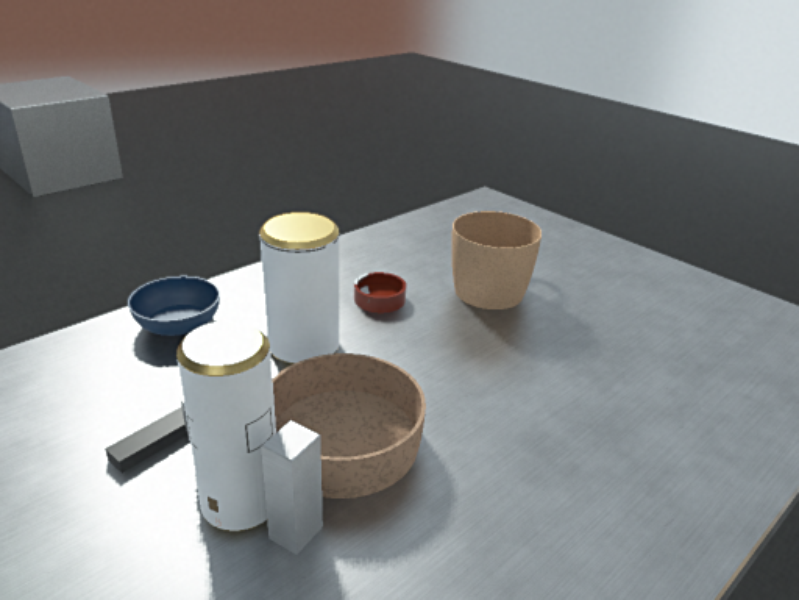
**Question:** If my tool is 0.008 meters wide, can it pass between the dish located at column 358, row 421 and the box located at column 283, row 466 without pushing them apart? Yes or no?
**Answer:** Yes.

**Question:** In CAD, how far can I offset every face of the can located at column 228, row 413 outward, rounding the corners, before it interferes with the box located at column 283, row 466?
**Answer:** Approx. 0.009 meters.

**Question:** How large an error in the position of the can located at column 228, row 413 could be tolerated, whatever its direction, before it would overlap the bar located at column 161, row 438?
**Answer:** Approx. 0.059 meters.

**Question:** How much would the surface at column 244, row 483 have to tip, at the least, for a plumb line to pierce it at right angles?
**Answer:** Approx. 90 degrees.

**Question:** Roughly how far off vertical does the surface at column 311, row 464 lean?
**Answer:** Approx. 0 degrees.

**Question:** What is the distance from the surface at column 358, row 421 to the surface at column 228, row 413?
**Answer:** Approx. 0.162 meters.

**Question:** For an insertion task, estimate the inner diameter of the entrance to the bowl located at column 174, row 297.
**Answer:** Approx. 0.080 meters.

